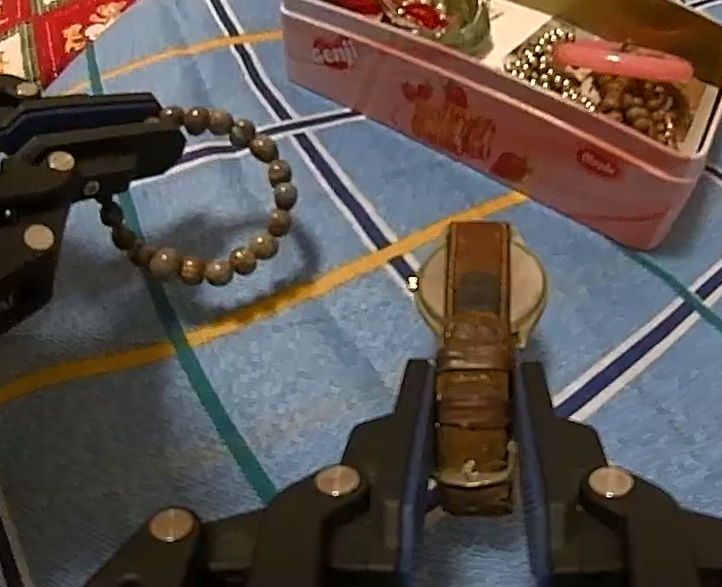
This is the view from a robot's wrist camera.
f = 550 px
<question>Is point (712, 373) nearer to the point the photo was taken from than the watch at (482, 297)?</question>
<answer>No.</answer>
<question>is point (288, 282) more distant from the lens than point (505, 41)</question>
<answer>No.</answer>
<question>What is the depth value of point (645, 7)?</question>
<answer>24.3 centimeters.</answer>
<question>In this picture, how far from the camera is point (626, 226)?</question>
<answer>18.4 centimeters.</answer>
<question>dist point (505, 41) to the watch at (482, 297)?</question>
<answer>21.0 centimeters.</answer>
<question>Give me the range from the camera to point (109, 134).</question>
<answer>13.8 centimeters.</answer>
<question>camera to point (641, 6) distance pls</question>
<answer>24.3 centimeters.</answer>
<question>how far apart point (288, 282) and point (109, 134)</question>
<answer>7.7 centimeters.</answer>
